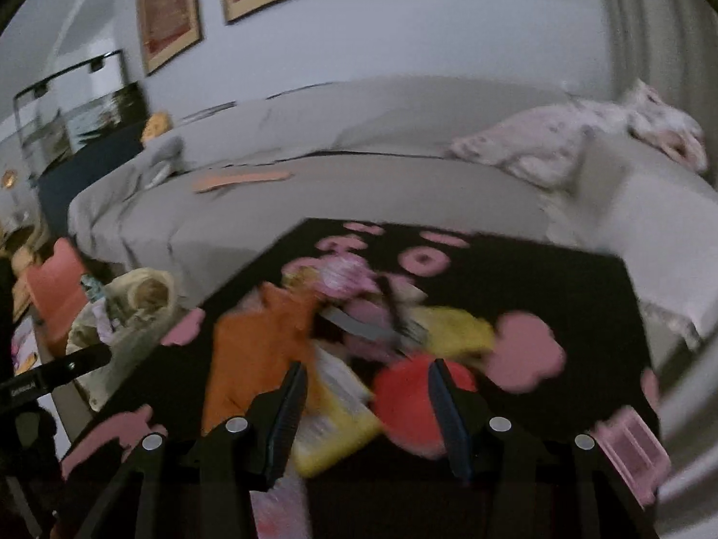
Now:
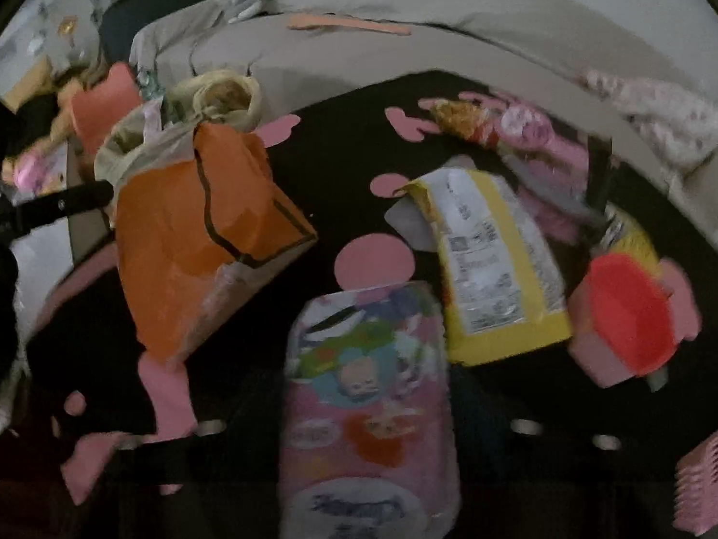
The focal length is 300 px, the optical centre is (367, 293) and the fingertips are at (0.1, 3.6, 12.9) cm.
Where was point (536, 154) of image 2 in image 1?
[355, 296]
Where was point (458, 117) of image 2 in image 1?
[299, 285]
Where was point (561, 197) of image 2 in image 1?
[372, 329]
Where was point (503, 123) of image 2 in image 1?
[327, 280]
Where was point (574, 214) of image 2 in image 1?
[380, 340]
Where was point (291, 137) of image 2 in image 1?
[199, 332]
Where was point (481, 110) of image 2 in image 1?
[315, 270]
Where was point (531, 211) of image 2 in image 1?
[353, 347]
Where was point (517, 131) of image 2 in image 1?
[337, 283]
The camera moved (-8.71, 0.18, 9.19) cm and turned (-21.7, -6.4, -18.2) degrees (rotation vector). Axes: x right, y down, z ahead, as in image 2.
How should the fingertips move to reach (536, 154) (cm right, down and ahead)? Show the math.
Match in image 1: (355, 296)
Lens distortion: too large to triangulate
Depth ≈ 17.5 cm
Right of the camera ≈ 12.4 cm
Down from the camera ≈ -10.1 cm
From the fingertips = (right, down, depth) - fingertips = (12.4, -10.1, 17.5) - (0.1, 3.6, 12.9) = (12.3, -13.7, 4.6) cm
Between the fingers? no
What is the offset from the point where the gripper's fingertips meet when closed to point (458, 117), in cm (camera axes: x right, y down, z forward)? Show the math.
Match in image 1: (299, 285)
Lens distortion: too large to triangulate
Depth ≈ 20.6 cm
Right of the camera ≈ 7.5 cm
Down from the camera ≈ -14.4 cm
From the fingertips = (right, down, depth) - fingertips = (7.5, -14.4, 20.6) - (0.1, 3.6, 12.9) = (7.4, -18.0, 7.7) cm
Between the fingers? no
